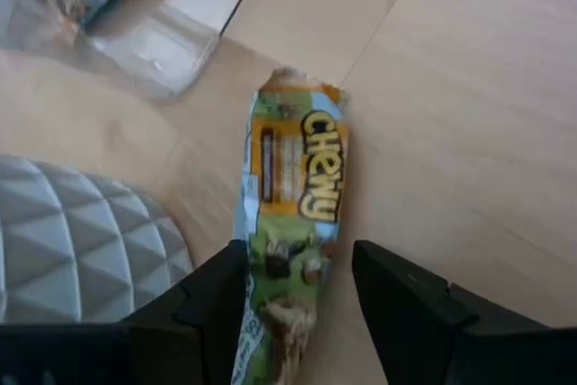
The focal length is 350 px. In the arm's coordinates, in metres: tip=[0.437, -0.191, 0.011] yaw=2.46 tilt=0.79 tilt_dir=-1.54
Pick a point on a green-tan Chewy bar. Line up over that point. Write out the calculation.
Green-tan Chewy bar: at (293, 203)
Going straight down, the gripper lands at: (299, 252)
Offset right in the image: about 0.001 m
Offset up in the image: about 0.015 m
Image right, in the arm's axes = (cos(yaw), sin(yaw)) = (cos(2.46), sin(2.46)) = (-0.777, 0.630)
Image up, in the arm's axes = (-sin(yaw), cos(yaw)) = (-0.630, -0.777)
Move = offset right * image right + offset up * image up = 0.001 * (-0.777, 0.630) + 0.015 * (-0.630, -0.777) = (-0.010, -0.011) m
Target = tip + move = (0.437, -0.191) + (-0.010, -0.011) = (0.427, -0.202) m
Distance to move = sqrt((-0.010)^2 + (-0.011)^2) = 0.015 m
Already lined up (within 0.02 m)? 0.015 < 0.02, so yes
